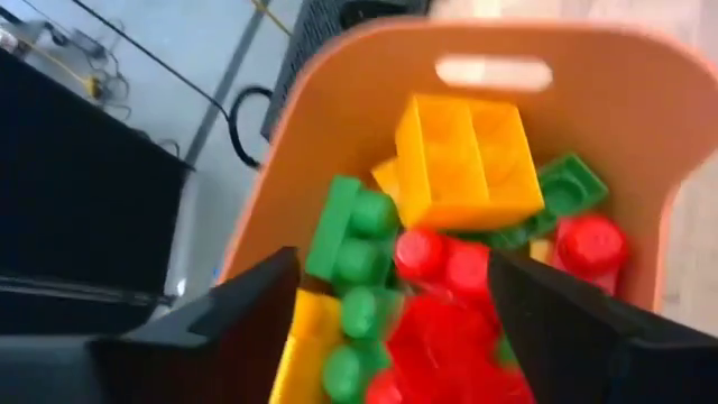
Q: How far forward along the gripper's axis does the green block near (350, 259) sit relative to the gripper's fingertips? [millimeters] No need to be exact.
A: Looks like 90 millimetres.
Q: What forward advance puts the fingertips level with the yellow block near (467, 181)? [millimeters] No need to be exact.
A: That'd be 84 millimetres.
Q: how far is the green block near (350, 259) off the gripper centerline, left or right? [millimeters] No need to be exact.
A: Maybe 17 millimetres left.
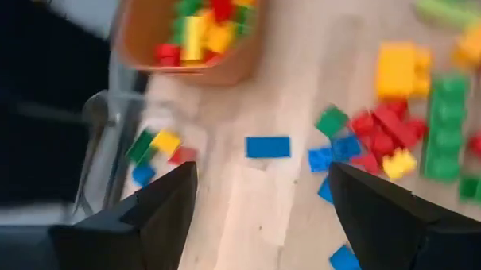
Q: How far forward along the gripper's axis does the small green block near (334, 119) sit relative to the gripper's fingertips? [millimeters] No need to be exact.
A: Looks like 249 millimetres.
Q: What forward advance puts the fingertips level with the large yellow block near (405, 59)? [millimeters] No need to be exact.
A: That'd be 244 millimetres.
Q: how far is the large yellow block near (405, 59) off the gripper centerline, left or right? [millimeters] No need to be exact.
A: Maybe 201 millimetres right.
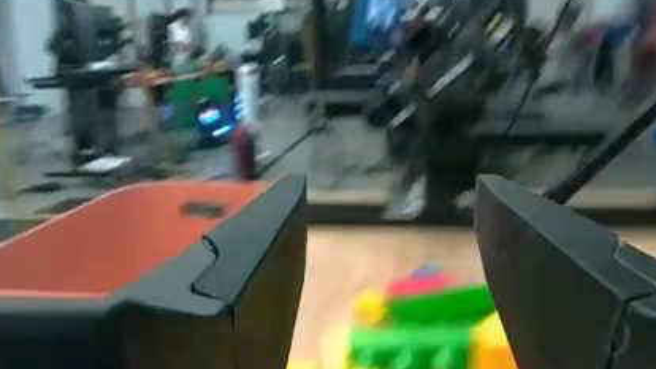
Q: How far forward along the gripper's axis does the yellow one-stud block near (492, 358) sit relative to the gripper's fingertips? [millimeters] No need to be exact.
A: Looks like 194 millimetres.
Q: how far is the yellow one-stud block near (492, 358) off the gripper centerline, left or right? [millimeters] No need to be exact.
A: Maybe 95 millimetres right.
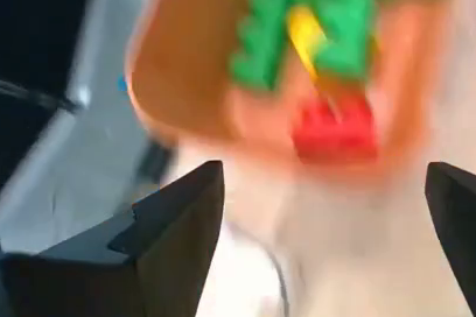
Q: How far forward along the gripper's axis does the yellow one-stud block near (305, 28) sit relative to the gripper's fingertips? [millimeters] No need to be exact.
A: Looks like 214 millimetres.
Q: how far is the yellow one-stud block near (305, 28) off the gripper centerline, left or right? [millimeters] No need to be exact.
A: Maybe 2 millimetres left.
